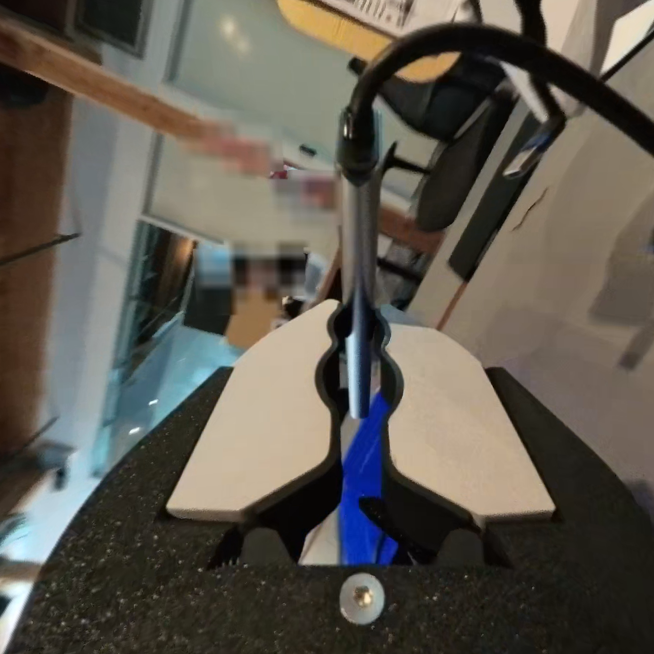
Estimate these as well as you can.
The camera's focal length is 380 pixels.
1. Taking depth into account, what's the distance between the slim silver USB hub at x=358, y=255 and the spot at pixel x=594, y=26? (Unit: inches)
5.1 in
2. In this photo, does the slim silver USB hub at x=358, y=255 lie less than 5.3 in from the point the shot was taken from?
yes
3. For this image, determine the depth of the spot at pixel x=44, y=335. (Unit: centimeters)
445.0 cm
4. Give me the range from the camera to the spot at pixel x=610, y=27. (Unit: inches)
5.3 in
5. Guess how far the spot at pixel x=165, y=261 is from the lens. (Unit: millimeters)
4393 mm
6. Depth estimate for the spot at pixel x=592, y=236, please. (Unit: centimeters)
33.0 cm
